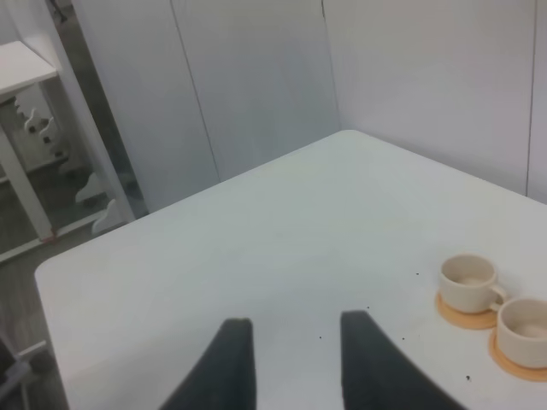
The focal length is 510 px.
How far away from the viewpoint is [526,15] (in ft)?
1.846

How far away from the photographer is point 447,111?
0.718m

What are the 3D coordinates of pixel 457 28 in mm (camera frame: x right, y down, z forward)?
(231, -223, 646)

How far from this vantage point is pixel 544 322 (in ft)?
1.452

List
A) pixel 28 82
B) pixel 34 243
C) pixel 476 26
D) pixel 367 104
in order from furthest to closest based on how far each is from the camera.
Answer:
pixel 34 243 > pixel 28 82 > pixel 367 104 > pixel 476 26

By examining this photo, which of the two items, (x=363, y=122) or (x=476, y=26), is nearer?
(x=476, y=26)

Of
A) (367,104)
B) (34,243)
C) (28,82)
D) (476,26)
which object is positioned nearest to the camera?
(476,26)

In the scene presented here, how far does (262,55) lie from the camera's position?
3.030 feet

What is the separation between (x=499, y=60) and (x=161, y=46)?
612 millimetres

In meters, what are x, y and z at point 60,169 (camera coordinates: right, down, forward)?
(-0.970, -0.178, 2.381)

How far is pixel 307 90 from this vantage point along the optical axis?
3.070 feet

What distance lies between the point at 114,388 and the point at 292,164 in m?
0.474

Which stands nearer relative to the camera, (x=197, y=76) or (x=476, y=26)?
(x=476, y=26)

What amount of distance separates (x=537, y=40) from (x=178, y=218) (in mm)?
515

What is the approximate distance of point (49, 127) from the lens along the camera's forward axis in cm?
223.5

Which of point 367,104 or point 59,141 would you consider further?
point 59,141

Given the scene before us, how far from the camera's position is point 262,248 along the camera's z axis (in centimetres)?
66.5

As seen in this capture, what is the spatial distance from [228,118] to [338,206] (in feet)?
1.252

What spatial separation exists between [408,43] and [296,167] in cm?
25.4

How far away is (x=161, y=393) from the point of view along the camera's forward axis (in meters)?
0.493

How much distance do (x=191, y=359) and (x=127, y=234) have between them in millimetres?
290

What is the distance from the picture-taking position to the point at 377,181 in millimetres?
764

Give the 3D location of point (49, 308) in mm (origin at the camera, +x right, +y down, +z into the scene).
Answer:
(-271, 123, 634)
